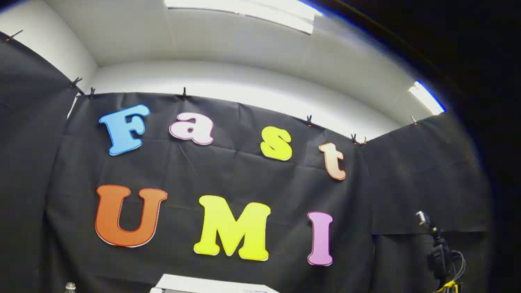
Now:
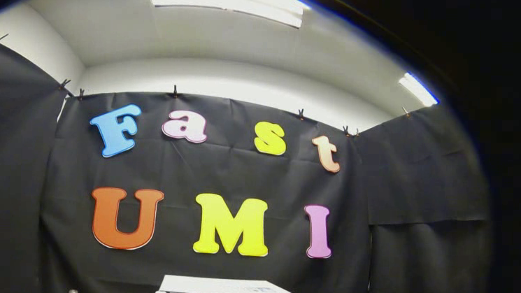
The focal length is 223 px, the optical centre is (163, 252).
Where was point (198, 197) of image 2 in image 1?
[202, 199]
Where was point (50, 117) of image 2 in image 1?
[60, 113]
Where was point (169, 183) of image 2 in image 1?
[173, 184]
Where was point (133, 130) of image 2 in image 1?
[140, 130]
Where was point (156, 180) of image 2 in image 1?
[160, 180]
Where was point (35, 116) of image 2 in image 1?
[45, 112]
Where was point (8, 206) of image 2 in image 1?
[13, 198]
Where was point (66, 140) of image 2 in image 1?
[74, 137]
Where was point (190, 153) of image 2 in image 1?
[196, 155]
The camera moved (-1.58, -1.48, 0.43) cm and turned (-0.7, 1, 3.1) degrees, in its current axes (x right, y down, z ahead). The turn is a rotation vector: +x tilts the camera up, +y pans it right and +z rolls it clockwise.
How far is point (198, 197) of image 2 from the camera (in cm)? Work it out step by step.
Match in image 1: (202, 199)
Lens distortion: too large to triangulate
Depth by eye: about 93.0 cm
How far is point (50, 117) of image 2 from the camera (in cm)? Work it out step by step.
Match in image 1: (60, 113)
Lens distortion: too large to triangulate
Depth by eye: about 78.9 cm
